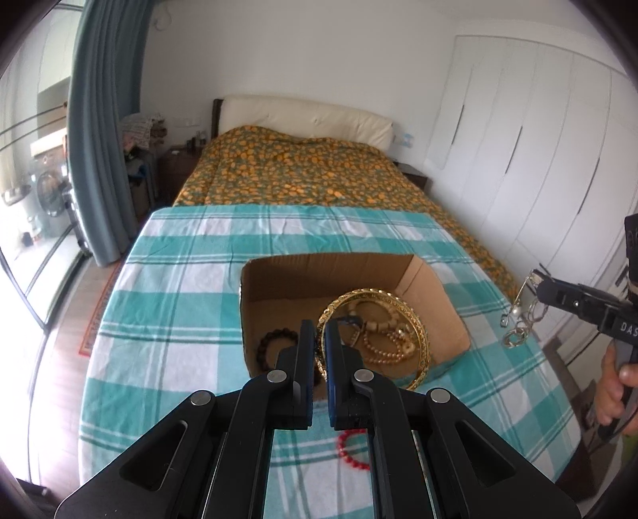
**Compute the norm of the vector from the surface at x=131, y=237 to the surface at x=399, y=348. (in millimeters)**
1928 millimeters.

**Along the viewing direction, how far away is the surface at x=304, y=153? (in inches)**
72.4 inches.

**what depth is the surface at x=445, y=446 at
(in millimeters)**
44 millimeters.

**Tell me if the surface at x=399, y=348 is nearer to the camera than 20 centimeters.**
No.

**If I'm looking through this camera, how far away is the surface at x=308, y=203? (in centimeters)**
131.7 centimeters.

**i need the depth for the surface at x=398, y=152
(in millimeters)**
2482 millimeters.

